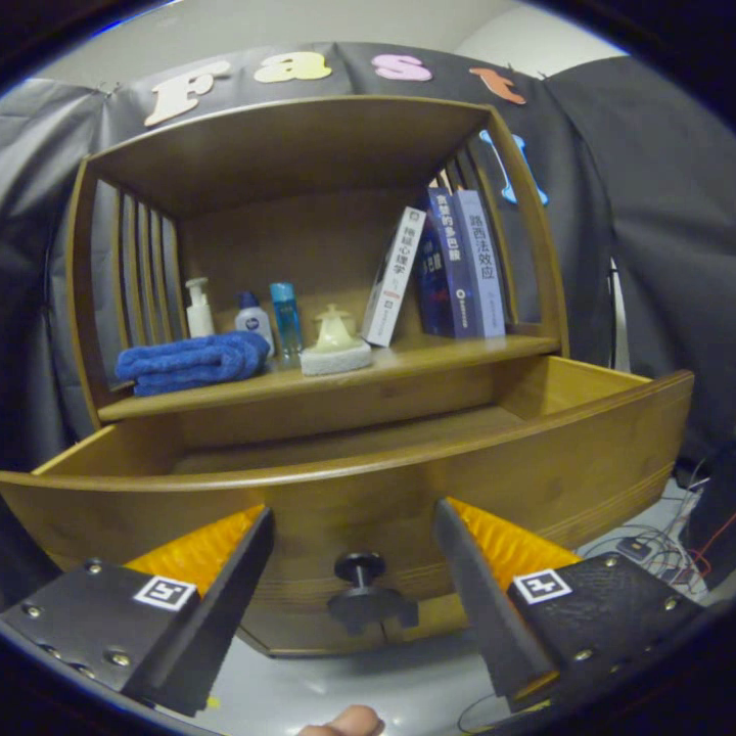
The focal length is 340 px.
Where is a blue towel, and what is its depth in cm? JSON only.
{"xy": [190, 364], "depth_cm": 34.3}
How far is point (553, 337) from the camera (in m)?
0.337
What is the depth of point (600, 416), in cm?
15.4
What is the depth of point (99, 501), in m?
0.137
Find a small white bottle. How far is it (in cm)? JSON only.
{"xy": [254, 320], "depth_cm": 55.8}
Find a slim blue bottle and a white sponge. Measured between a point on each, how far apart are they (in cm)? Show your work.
Slim blue bottle: at (281, 289), depth ≈ 53.4 cm
White sponge: at (340, 361), depth ≈ 31.7 cm
Gap in the image plane ≈ 19.0 cm
Depth gap = 53.4 − 31.7 = 21.7 cm
Total distance = √(gap in the image plane² + depth gap²) = √(19.0² + 21.7²) = 28.8 cm
